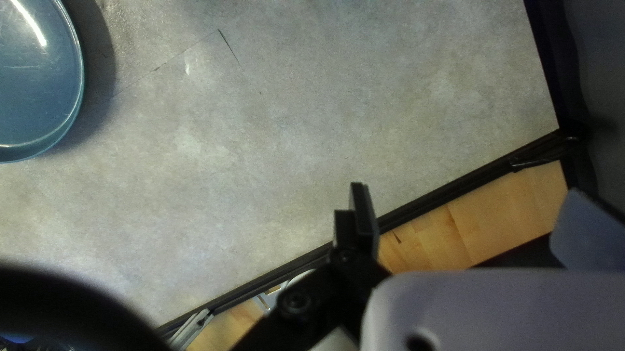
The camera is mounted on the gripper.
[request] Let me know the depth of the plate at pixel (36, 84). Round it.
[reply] Approximately 38 cm.
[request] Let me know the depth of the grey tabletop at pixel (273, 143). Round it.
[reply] Approximately 42 cm.
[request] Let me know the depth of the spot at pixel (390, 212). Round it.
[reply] Approximately 46 cm.
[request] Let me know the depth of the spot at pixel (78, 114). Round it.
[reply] Approximately 40 cm.
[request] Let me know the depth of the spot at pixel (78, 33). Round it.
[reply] Approximately 37 cm.
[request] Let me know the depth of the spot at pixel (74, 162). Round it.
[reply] Approximately 42 cm.
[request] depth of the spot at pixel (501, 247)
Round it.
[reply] Approximately 50 cm.
